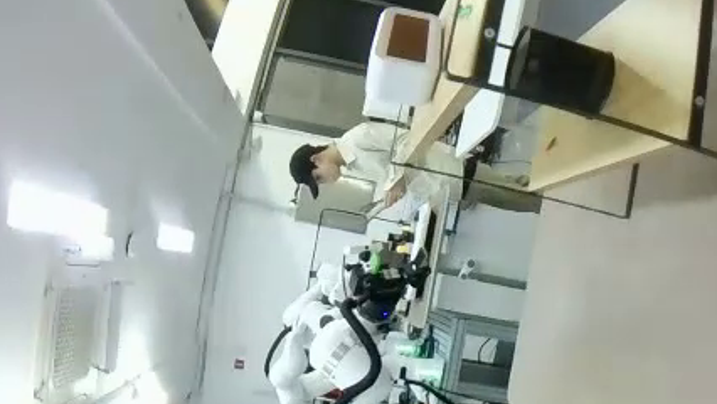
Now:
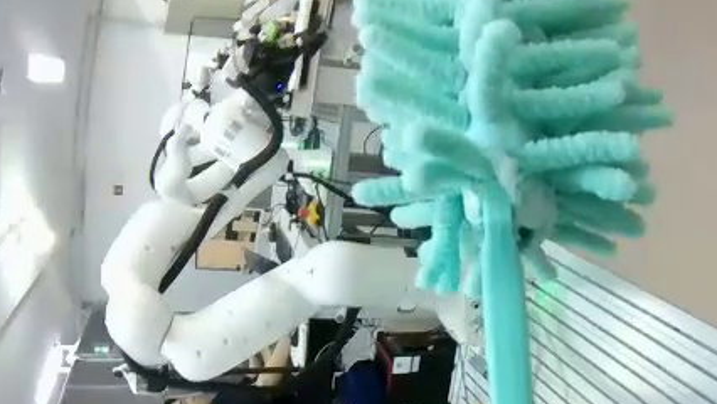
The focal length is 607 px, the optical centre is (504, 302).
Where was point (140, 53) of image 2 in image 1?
[270, 235]
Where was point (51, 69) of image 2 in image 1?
[180, 239]
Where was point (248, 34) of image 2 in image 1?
[357, 259]
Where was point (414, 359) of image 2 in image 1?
out of view
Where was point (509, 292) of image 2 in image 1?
moved
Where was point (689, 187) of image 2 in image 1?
out of view
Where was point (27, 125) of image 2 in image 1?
[153, 289]
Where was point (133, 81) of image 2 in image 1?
[261, 262]
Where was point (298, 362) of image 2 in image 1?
out of view
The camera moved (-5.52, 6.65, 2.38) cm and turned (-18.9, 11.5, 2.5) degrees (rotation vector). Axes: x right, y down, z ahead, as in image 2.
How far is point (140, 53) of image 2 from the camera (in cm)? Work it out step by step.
Match in image 1: (270, 235)
Lens distortion: too large to triangulate
Estimated depth ≈ 481.5 cm
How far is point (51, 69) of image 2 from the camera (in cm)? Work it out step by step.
Match in image 1: (180, 239)
Lens distortion: too large to triangulate
Estimated depth ≈ 348.2 cm
